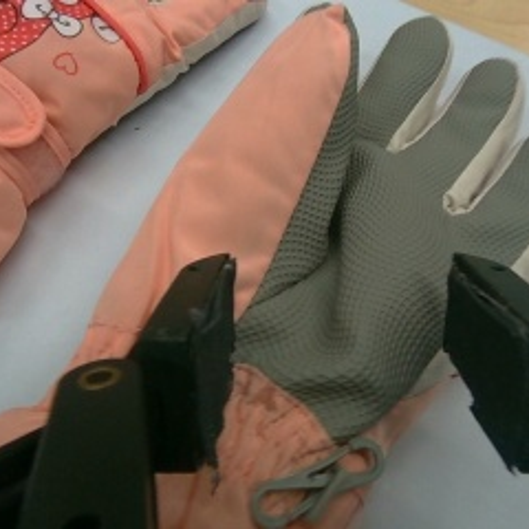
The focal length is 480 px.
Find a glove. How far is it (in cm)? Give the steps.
Pixel: (338, 184)
Edge pixels: (175, 171), (445, 376)
Apparent span = √((445 - 175)² + (376 - 171)²) = 339 px
True span ≈ 9.7 cm
Distance from the camera = focal length × true span / apparent span = 480 × 9.7 / 339 = 13.7 cm
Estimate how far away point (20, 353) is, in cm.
14.5
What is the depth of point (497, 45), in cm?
21.5
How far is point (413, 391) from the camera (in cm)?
12.5
